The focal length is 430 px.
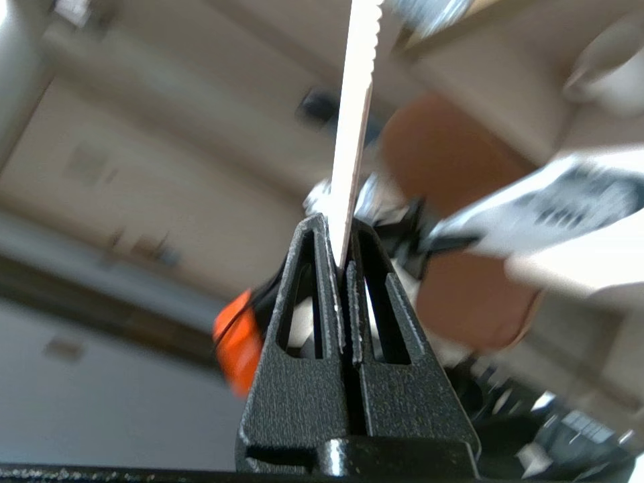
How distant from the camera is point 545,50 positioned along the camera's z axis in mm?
683

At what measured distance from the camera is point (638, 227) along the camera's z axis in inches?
21.92

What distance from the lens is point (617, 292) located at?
0.57 metres

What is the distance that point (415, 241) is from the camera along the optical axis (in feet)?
1.67

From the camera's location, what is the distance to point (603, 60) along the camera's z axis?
621 millimetres

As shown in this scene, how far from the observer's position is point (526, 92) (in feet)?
2.27

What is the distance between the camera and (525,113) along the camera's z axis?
2.283ft

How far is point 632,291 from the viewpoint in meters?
0.55

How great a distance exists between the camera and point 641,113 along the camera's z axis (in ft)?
2.02
